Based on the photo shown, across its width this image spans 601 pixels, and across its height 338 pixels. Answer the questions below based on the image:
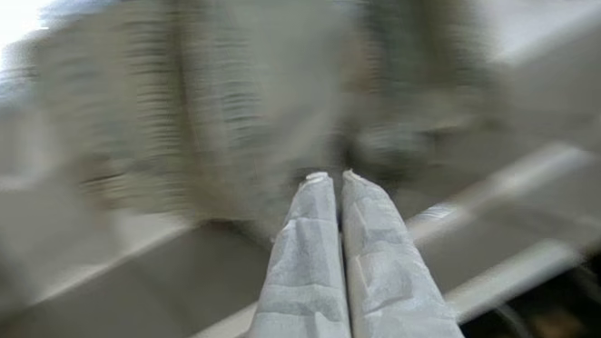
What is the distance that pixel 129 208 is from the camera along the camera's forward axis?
16.90 inches

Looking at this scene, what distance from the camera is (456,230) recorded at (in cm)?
36.6

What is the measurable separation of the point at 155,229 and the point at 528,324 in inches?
11.28

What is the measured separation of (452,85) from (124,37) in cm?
21.9

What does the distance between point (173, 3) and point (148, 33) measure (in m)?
0.03

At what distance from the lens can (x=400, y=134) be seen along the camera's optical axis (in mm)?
416

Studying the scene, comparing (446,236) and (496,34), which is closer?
(446,236)

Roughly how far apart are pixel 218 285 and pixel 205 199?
6.3 centimetres

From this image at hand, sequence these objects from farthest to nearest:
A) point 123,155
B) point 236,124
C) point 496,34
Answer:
point 496,34, point 123,155, point 236,124

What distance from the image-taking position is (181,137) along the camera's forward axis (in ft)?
1.30

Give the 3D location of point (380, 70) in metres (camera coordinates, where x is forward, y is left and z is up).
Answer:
(0.399, -0.052, 0.063)

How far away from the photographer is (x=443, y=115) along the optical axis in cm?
42.5

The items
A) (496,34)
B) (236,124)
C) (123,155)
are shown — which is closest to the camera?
(236,124)

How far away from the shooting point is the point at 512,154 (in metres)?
0.39

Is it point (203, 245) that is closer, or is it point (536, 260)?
point (536, 260)

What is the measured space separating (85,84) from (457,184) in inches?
9.69

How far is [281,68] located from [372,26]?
0.284ft

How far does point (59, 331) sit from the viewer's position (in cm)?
42.1

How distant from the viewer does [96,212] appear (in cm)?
46.0

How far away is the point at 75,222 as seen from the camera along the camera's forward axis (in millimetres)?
458

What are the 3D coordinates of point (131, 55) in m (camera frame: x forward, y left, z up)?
(0.384, 0.107, 0.070)

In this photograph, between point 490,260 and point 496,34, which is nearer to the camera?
point 490,260

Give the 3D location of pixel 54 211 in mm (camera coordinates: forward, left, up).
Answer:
(451, 188, -33)
